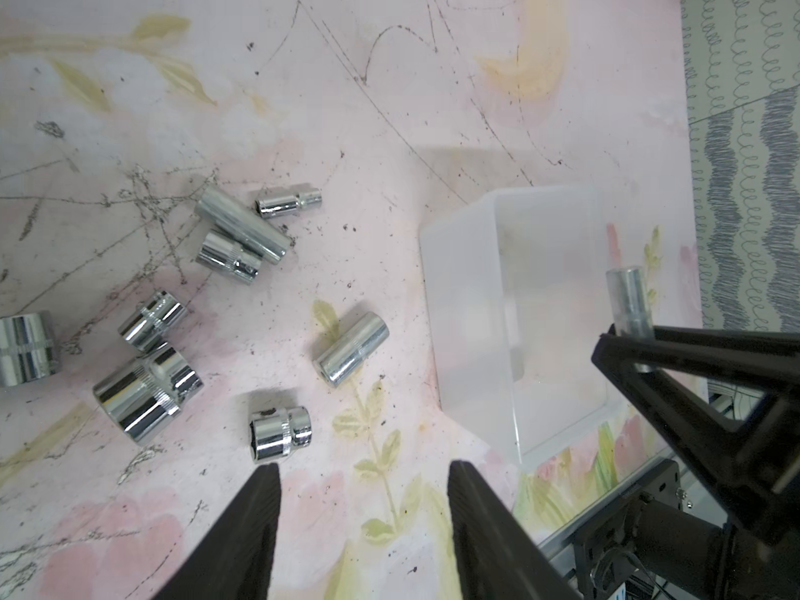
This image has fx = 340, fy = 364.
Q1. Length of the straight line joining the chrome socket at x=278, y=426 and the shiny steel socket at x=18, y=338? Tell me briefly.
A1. Around 11.0 cm.

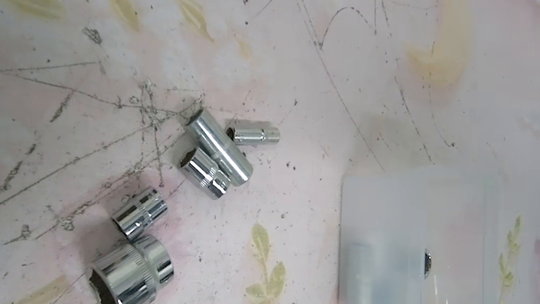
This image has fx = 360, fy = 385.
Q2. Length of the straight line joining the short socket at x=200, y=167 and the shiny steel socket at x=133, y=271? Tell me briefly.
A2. Around 6.4 cm.

